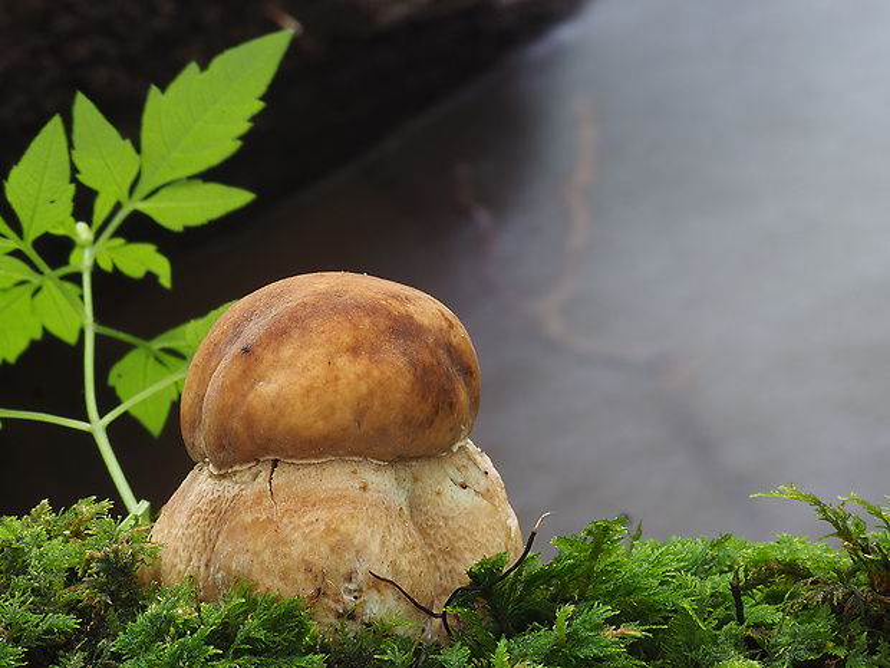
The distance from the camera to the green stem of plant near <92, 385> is 13 inches.
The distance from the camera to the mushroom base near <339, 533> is 10 inches.
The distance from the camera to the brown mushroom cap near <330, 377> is 10 inches.
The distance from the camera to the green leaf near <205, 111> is 12 inches.
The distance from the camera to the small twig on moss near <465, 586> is 10 inches.
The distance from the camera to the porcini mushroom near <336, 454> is 10 inches.
